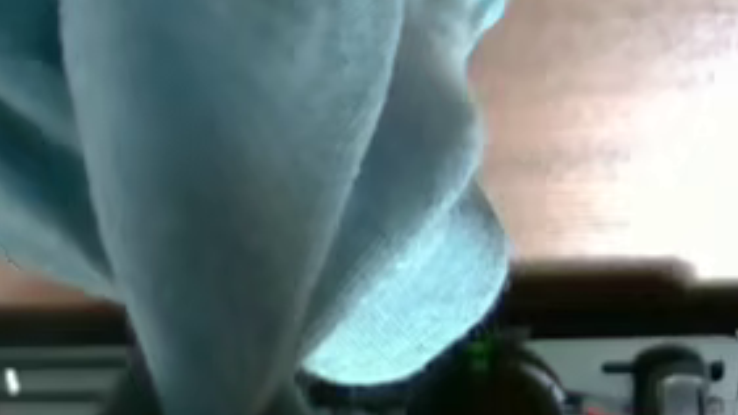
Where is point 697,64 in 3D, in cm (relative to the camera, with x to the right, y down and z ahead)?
(11.7, -5.3, 33.7)

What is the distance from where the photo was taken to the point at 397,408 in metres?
0.368

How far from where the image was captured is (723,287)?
386mm

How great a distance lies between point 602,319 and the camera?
38.1 cm

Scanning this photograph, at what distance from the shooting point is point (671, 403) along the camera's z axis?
0.366m

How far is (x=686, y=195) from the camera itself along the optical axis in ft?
1.196

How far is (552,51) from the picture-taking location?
0.333 m

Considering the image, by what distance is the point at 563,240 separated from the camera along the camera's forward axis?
373 millimetres

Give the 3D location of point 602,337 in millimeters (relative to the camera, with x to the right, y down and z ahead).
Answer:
(90, 51, 369)

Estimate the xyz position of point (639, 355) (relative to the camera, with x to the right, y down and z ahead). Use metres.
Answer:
(0.104, 0.058, 0.369)

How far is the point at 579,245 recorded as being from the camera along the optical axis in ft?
1.229

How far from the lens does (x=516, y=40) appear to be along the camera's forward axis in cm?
33.0
